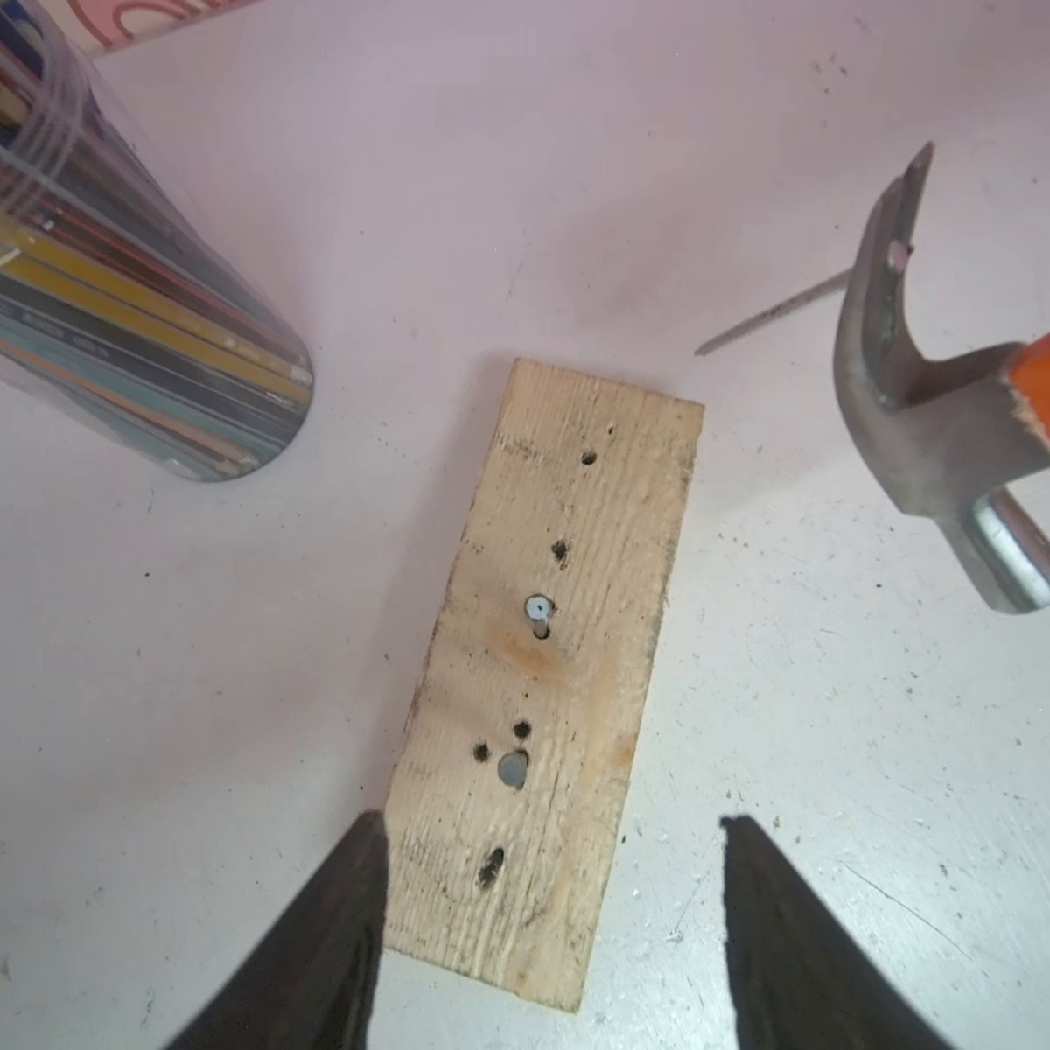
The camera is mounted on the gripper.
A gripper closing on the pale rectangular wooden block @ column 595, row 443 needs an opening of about 8 cm.
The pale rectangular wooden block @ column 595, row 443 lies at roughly 23 cm from the camera.
